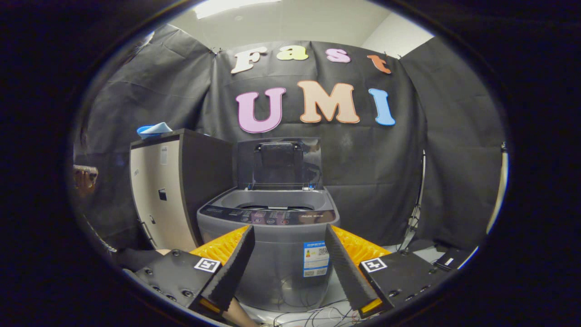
Operator: Please compare the spot at pixel (x=347, y=76) and the spot at pixel (x=259, y=255) and say which is nearer to the camera.
Robot: spot at pixel (x=259, y=255)
Operator: Is the spot at pixel (x=360, y=191) nearer the camera than the spot at pixel (x=171, y=205), or is it the reverse?
Robot: spot at pixel (x=171, y=205)
Operator: Which sits further from the lens, the spot at pixel (x=386, y=214) or the spot at pixel (x=274, y=239)?
Robot: spot at pixel (x=386, y=214)
